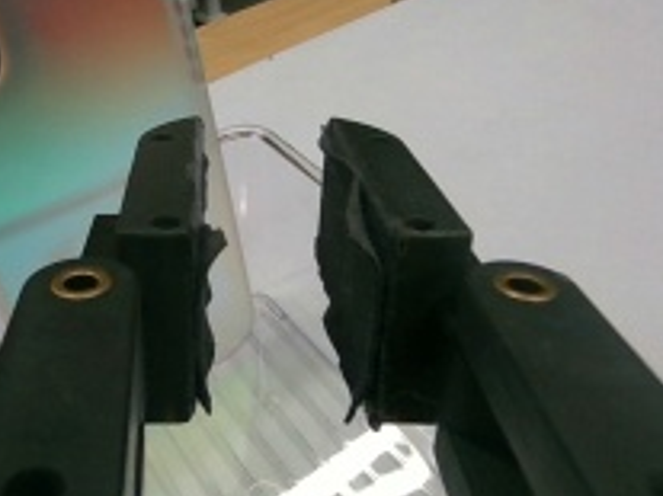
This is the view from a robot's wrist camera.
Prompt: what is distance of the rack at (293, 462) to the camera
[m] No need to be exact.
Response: 0.21 m

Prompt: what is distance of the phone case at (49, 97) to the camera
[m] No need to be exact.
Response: 0.16 m

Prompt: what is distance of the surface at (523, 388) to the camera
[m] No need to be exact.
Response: 0.07 m

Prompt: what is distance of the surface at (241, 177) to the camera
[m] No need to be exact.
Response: 0.22 m

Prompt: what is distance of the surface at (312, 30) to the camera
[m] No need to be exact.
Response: 0.45 m

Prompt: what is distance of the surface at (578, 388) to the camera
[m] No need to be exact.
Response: 0.07 m

